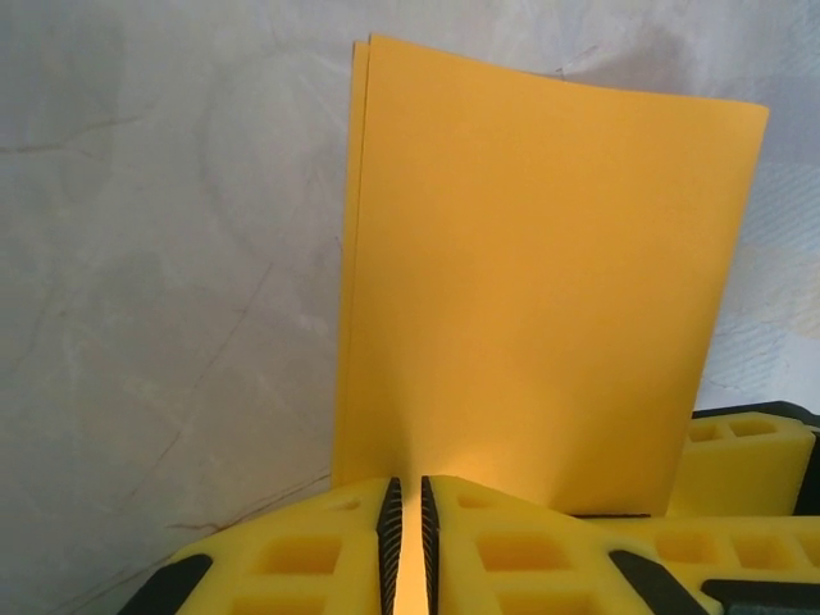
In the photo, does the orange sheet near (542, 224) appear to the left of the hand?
no
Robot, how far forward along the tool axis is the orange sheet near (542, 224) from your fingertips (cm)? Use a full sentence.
The remaining forward travel before the fingers are even with the orange sheet near (542, 224) is 1.8 cm.
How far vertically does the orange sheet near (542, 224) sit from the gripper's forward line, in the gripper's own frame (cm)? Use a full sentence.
The vertical component of the orange sheet near (542, 224)'s offset from the gripper axis, in the wrist image, is 4.7 cm up.
